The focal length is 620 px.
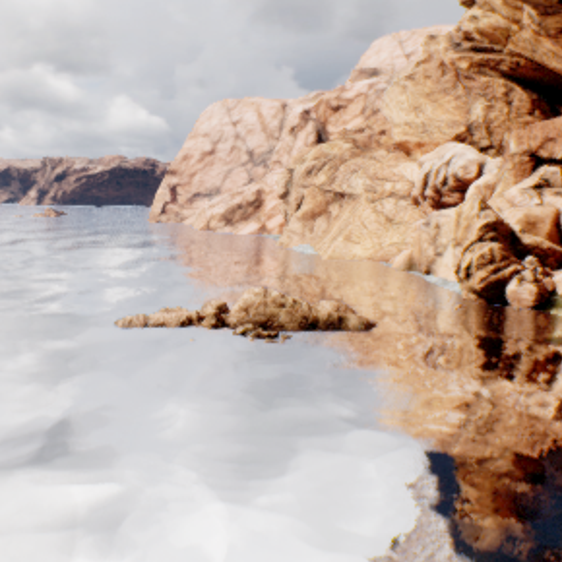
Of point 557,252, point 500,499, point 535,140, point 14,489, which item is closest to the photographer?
point 14,489

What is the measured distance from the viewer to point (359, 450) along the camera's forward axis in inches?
1001

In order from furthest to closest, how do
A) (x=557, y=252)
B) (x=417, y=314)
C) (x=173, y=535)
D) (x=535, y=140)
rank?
(x=535, y=140) → (x=557, y=252) → (x=417, y=314) → (x=173, y=535)

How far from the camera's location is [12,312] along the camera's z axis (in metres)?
43.4

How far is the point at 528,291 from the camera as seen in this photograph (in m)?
52.1

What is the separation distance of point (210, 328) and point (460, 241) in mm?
25549

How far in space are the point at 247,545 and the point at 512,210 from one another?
156 feet

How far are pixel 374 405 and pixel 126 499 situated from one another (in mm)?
13350

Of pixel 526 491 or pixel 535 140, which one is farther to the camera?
pixel 535 140

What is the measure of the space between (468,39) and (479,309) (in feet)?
114

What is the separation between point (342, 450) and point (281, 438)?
7.51 feet

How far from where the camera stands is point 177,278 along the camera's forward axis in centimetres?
6084

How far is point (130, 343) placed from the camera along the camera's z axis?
37577 millimetres

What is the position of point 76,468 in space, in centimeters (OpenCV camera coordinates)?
(-730, 648, 2197)

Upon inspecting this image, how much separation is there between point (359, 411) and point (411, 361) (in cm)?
900

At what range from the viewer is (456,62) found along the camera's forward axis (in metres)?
73.5

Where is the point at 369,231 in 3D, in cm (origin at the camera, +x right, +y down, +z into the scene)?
(1001, -655, 7935)

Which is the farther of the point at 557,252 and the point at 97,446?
the point at 557,252

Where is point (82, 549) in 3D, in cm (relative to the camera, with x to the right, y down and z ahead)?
(-563, 732, 1766)

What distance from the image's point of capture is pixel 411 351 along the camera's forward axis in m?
39.4

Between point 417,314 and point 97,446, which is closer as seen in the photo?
point 97,446

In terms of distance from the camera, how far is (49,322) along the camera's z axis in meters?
41.3

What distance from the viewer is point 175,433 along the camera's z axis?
2561 cm
